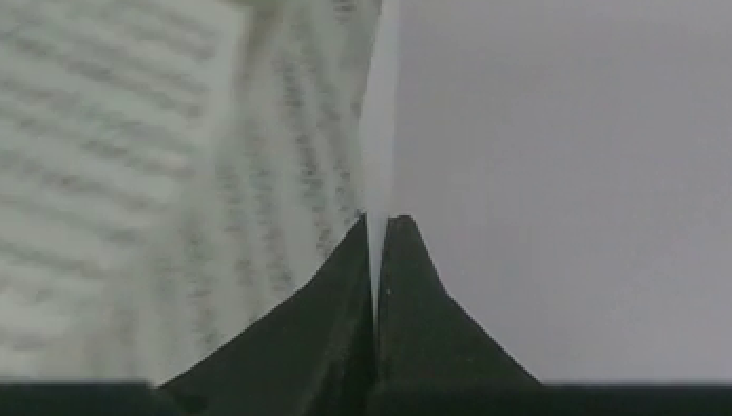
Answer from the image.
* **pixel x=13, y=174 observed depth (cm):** 47
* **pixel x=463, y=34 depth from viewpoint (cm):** 54
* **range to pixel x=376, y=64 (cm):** 18
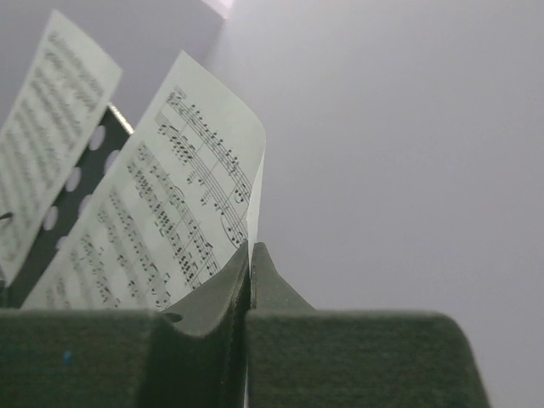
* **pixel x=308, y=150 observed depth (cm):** 70
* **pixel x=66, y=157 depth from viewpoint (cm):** 33
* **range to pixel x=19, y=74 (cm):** 74
